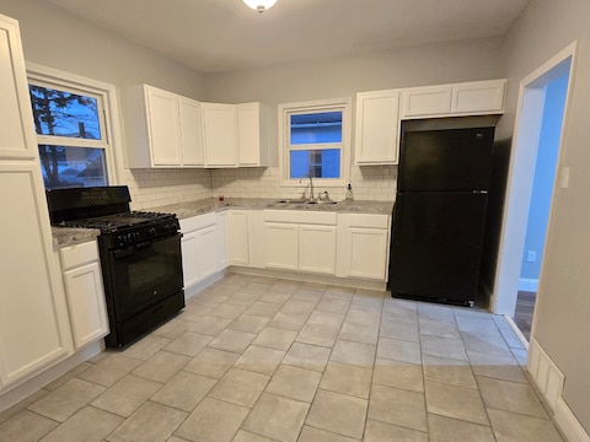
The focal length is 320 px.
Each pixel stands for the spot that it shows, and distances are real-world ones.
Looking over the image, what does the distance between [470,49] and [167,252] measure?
142 inches

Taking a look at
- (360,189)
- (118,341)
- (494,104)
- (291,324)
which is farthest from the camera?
(360,189)

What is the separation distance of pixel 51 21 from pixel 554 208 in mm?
3743

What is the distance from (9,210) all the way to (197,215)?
5.84 ft

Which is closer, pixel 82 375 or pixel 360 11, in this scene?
pixel 82 375

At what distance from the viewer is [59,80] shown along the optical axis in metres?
2.55

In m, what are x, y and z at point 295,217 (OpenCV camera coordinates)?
(-0.01, -0.02, 3.70)

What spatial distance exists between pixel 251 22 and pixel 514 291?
3317mm

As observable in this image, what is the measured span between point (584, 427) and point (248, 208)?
316 cm

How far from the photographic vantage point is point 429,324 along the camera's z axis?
2.80m

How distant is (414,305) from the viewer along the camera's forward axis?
10.5 feet

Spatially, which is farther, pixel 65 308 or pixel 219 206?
pixel 219 206

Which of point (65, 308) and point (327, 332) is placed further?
point (327, 332)

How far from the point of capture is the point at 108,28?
2903mm

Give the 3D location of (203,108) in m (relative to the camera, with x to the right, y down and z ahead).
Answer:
(-1.11, -1.34, 3.87)

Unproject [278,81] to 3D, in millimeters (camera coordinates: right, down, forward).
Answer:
(-228, -1748, 4166)

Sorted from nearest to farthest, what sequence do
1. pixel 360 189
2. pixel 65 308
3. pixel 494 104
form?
pixel 65 308 → pixel 494 104 → pixel 360 189

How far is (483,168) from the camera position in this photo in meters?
2.97

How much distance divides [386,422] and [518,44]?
317 centimetres

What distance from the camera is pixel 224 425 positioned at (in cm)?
163

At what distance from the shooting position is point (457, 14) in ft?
9.64

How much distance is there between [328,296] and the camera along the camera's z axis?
3.40 meters

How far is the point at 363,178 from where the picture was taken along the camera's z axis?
400 centimetres
